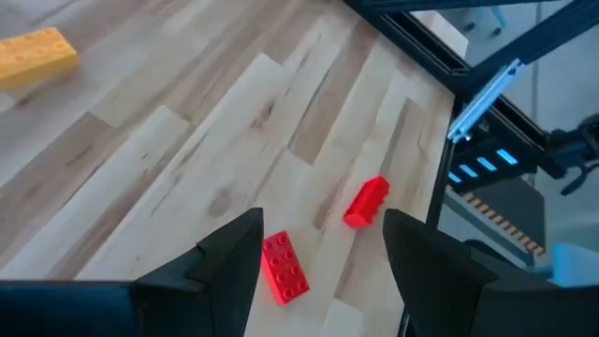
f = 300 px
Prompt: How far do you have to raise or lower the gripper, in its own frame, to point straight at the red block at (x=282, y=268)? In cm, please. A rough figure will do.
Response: down by 13

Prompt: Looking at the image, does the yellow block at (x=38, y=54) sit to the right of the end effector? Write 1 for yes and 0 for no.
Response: 0

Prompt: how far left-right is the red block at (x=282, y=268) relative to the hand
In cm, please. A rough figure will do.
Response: left by 3

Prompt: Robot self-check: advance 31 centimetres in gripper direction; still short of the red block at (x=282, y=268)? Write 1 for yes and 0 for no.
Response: 0

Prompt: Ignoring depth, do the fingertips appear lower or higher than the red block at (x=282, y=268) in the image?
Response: higher

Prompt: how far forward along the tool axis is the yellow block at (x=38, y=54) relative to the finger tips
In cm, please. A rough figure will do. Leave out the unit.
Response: 18

